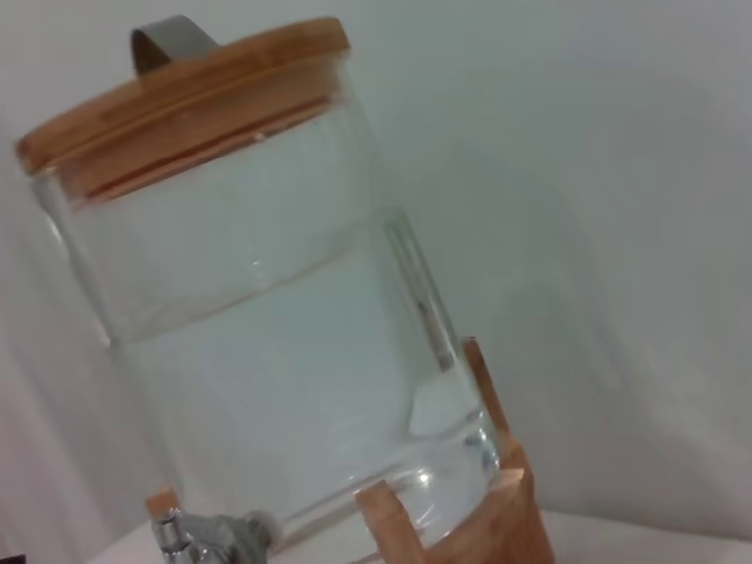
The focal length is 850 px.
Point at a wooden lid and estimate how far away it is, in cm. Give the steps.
Position in the image: (181, 88)
Opposite edges: (19, 155), (341, 25)
Size in the image = √((341 − 19)² + (155 − 25)²) = 347 px
Actual size ≈ 14.7 cm
Distance from the camera = focal length × actual size / size in the image = 850 × 14.7 / 347 = 36.0 cm
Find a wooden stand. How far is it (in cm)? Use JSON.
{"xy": [504, 532], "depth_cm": 38.2}
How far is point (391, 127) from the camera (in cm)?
56.3
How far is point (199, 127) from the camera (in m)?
0.344
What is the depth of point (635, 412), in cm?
50.5
